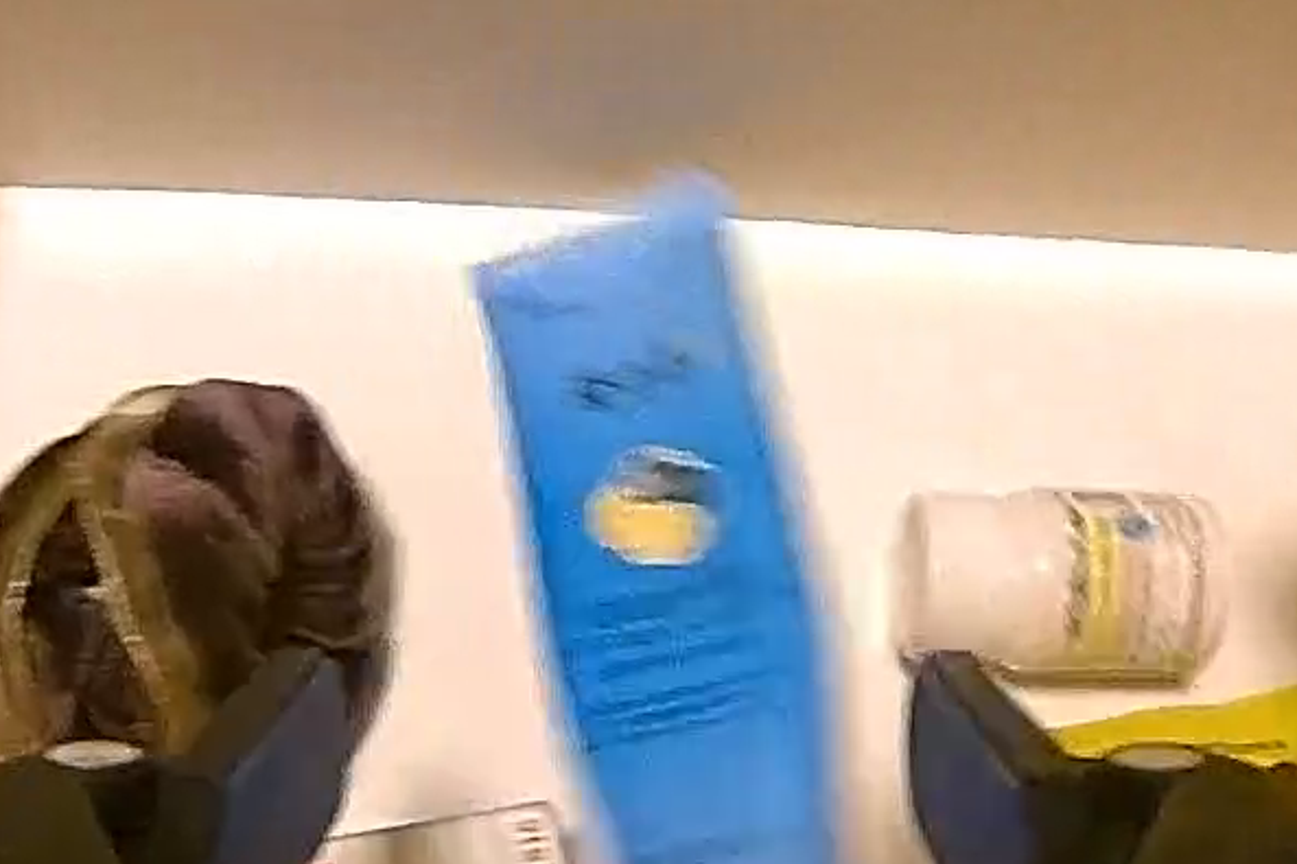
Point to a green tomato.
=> No green tomato in this image
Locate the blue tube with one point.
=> (661,576)
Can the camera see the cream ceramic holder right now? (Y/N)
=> N
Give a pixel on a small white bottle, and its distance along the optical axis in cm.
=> (1077,576), 22.5 cm
